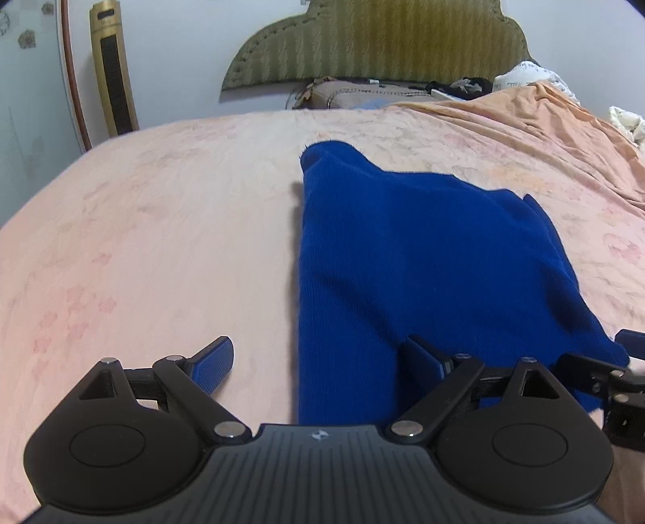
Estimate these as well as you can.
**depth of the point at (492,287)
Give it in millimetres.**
It's about 173 millimetres away.

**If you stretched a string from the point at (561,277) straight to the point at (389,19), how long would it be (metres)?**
Estimated: 1.463 metres.

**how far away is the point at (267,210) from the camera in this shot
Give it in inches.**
11.1 inches, roughly.

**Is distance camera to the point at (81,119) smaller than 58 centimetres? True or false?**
False

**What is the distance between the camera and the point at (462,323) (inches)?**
I'd say 6.1 inches.

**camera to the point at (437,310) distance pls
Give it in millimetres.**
Roughly 161 millimetres from the viewpoint.

